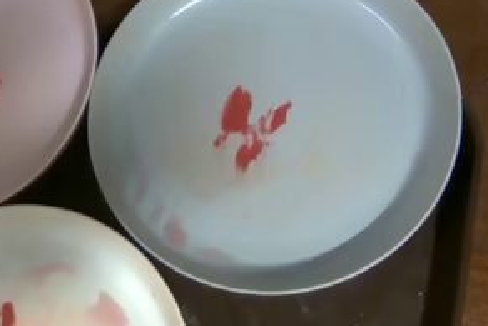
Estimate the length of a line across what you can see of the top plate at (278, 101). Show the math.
Actual size ≈ 18.5 cm
Edges: (89, 119), (460, 119)
Size in pixels = 460 − 89 = 371 px
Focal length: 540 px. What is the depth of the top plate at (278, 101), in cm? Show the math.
Depth = focal length × actual size / size in pixels = 540 × 18.5 / 371 = 26.9 cm
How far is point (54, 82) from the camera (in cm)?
31.8
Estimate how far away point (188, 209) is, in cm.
28.9
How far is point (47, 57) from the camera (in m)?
0.322
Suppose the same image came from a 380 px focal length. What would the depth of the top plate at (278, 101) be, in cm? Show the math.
Depth = focal length × actual size / size in pixels = 380 × 18.5 / 371 = 18.9 cm
